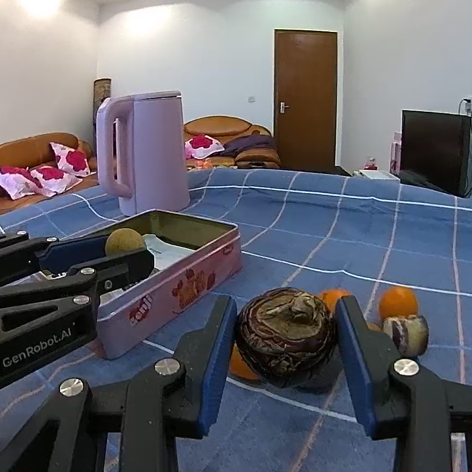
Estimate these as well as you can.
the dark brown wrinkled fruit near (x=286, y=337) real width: 1.3 in
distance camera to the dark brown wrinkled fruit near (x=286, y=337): 4.1 in
